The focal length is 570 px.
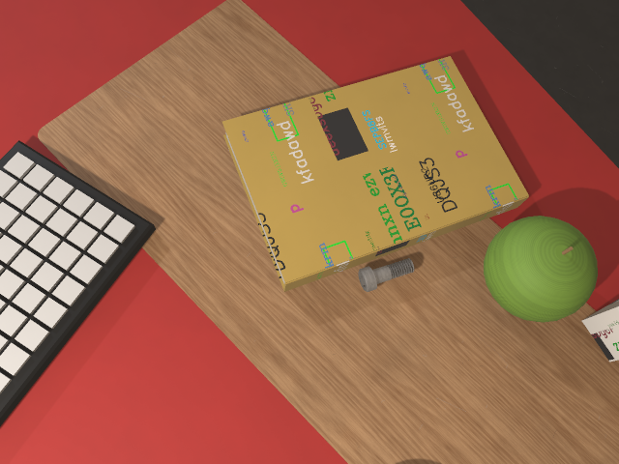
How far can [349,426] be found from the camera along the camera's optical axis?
40.5 centimetres

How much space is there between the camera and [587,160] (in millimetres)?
504

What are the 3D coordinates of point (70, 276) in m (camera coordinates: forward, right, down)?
(0.410, -0.174, 0.033)

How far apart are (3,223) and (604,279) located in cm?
47.2

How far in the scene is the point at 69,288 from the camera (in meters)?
0.404

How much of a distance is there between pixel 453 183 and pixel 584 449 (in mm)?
221

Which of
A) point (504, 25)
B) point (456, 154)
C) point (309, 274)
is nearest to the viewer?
point (309, 274)

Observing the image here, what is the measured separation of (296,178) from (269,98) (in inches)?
3.70

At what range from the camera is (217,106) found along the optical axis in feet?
1.602

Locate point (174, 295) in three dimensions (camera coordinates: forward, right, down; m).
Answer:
(0.428, -0.102, 0.048)

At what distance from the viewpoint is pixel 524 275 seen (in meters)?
0.391

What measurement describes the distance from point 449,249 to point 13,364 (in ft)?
1.091

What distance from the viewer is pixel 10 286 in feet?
1.316

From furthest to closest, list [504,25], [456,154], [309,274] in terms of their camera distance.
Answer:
[504,25], [456,154], [309,274]

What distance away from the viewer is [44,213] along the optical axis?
1.387 ft

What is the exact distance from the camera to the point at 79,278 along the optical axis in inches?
16.09

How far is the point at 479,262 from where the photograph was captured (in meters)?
0.459

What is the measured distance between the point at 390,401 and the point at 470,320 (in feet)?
0.297

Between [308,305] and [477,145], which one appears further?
[477,145]

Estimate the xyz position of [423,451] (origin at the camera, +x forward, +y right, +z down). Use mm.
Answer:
(403, 81, 157)

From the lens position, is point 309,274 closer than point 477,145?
Yes

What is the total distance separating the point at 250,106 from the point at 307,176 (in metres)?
0.093

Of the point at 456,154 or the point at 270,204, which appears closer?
the point at 270,204
